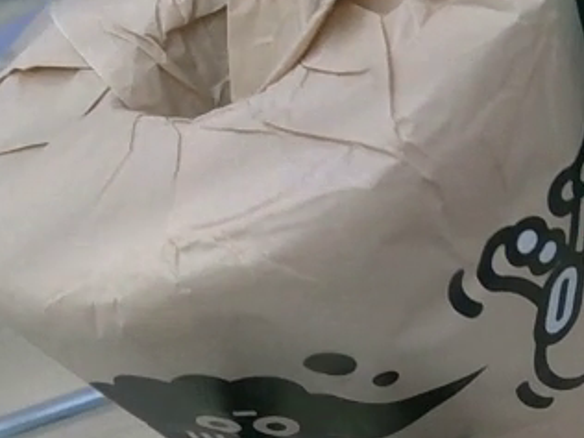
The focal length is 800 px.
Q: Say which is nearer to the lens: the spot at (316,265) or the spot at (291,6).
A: The spot at (316,265)
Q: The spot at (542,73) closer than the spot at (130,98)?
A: Yes
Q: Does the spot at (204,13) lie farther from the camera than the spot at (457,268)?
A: Yes
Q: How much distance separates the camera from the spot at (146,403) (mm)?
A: 127 mm
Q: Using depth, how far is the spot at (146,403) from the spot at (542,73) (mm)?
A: 77 mm
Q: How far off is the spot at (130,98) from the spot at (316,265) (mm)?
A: 51 mm
